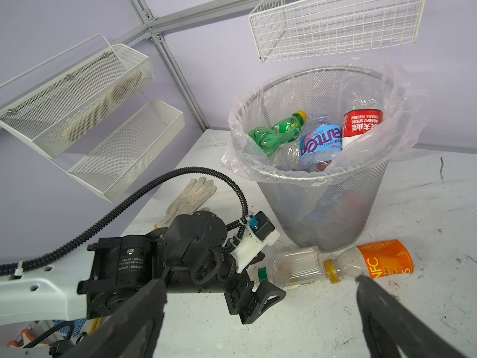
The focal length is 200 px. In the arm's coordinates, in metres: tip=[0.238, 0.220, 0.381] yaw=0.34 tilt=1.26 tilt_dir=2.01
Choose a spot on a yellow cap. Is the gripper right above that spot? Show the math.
Yellow cap: at (329, 266)
Spot straight below the gripper: (320, 356)
Gap right in the picture ≈ 0.048 m
Gap up in the picture ≈ 0.122 m
Picture right, in the arm's axes = (cos(yaw), sin(yaw)) = (cos(0.34), sin(0.34)) = (0.943, 0.333)
Picture up, in the arm's axes = (-sin(yaw), cos(yaw)) = (-0.333, 0.943)
Move = gap right * picture right + gap up * picture up = 0.048 * (0.943, 0.333) + 0.122 * (-0.333, 0.943) = (0.005, 0.131) m
New position = tip + move = (0.238, 0.220) + (0.005, 0.131) = (0.243, 0.351) m
Length of the move = sqrt(0.005^2 + 0.131^2) = 0.131 m
Lined up (within 0.02 m)? 0.131 >= 0.02, so no
